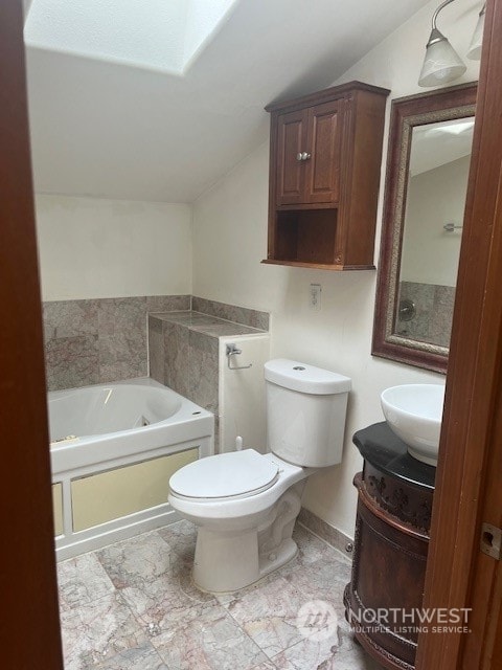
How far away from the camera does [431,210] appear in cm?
184

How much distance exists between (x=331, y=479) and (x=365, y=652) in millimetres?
770

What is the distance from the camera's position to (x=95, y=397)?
10.1 feet

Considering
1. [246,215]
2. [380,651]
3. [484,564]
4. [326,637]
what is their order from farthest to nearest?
[246,215], [326,637], [380,651], [484,564]

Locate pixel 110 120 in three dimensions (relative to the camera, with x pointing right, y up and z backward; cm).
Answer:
(-64, 97, -221)

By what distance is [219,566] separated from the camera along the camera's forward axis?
2.09 meters

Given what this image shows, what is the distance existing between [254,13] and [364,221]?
85 centimetres

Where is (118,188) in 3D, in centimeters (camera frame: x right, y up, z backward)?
(-79, 87, -288)

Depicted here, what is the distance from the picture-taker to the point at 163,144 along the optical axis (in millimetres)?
2477

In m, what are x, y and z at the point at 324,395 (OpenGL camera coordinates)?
(0.32, -0.27, -2.14)

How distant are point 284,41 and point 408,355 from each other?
1.31 m

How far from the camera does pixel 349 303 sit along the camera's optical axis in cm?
220

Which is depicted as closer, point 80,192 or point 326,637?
point 326,637

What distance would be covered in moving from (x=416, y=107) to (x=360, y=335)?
93cm

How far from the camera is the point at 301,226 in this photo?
2.40 metres

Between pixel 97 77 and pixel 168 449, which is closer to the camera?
pixel 97 77

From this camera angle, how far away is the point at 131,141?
240cm

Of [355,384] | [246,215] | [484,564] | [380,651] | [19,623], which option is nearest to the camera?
[19,623]

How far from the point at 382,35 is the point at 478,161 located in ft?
4.78

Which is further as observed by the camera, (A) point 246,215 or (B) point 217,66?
(A) point 246,215

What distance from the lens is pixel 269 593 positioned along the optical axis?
211 centimetres

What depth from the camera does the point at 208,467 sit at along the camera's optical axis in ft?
7.16

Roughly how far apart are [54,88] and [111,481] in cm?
178
